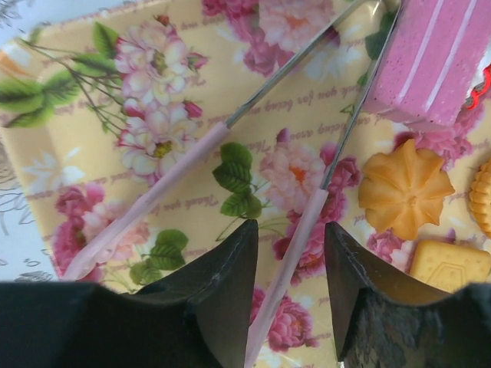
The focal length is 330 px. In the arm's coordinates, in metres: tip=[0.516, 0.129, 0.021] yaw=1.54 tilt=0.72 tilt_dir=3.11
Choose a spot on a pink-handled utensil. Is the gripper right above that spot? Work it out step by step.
Pink-handled utensil: pixel (258, 330)
Spot straight below the gripper: (290, 224)
Offset right in the picture ≈ -0.016 m
Offset up in the picture ≈ -0.055 m
Picture right, in the arm's axes = (cos(yaw), sin(yaw)) = (cos(1.54), sin(1.54)) = (0.031, 1.000)
Picture up, in the arm's axes = (-sin(yaw), cos(yaw)) = (-1.000, 0.031)
Move = offset right * picture right + offset up * picture up = -0.016 * (0.031, 1.000) + (-0.055) * (-1.000, 0.031) = (0.055, -0.018) m
Goal = tip + move = (0.516, 0.129) + (0.055, -0.018) = (0.571, 0.111) m
Length of the move = sqrt(0.055^2 + (-0.018)^2) = 0.058 m
Lined up (within 0.02 m)? 0.058 >= 0.02, so no
